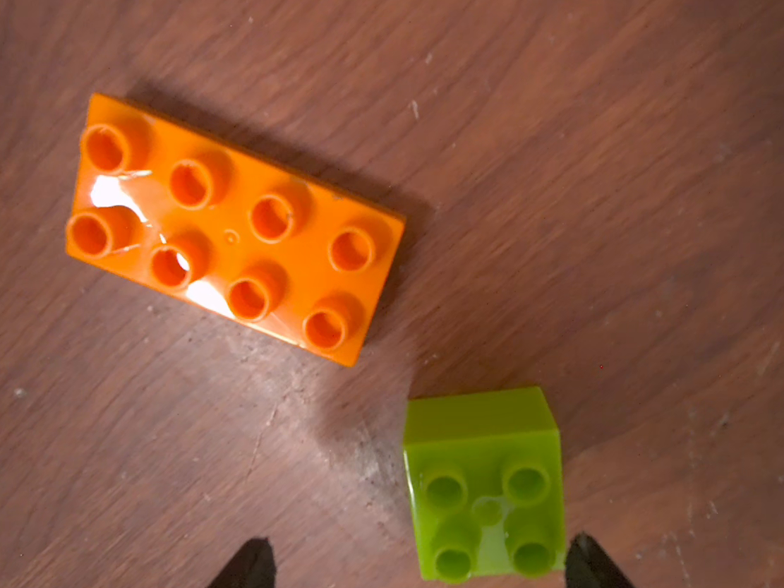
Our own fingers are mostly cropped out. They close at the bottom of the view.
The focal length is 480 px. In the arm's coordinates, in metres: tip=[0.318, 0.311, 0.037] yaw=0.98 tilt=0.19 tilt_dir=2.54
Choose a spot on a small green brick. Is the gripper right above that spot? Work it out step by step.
Small green brick: pixel (483, 490)
Going straight down, the gripper lands at: (425, 545)
Offset right in the image ≈ 0.012 m
Offset up in the image ≈ 0.011 m
Image right, in the arm's axes = (cos(yaw), sin(yaw)) = (cos(0.98), sin(0.98)) = (0.557, 0.830)
Image up, in the arm's axes = (-sin(yaw), cos(yaw)) = (-0.830, 0.557)
Move = offset right × image right + offset up × image up = 0.012 × (0.557, 0.830) + 0.011 × (-0.830, 0.557) = (-0.002, 0.016) m
Goal = tip + move = (0.318, 0.311) + (-0.002, 0.016) = (0.316, 0.327) m
Length of the move = √((-0.002)² + 0.016²) = 0.016 m
Lined up (within 0.02 m)? 0.016 < 0.02, so yes
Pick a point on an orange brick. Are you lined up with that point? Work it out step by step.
Orange brick: pixel (233, 229)
Going straight down, the gripper lands at: (425, 545)
Offset right in the image ≈ -0.040 m
Offset up in the image ≈ 0.060 m
Image right, in the arm's axes = (cos(yaw), sin(yaw)) = (cos(0.98), sin(0.98)) = (0.557, 0.830)
Image up, in the arm's axes = (-sin(yaw), cos(yaw)) = (-0.830, 0.557)
Move = offset right × image right + offset up × image up = -0.040 × (0.557, 0.830) + 0.060 × (-0.830, 0.557) = (-0.072, 0.000) m
Goal = tip + move = (0.318, 0.311) + (-0.072, 0.000) = (0.246, 0.311) m
Length of the move = √((-0.072)² + 0.000²) = 0.072 m
Lined up (within 0.02 m)? 0.072 ≥ 0.02, so no
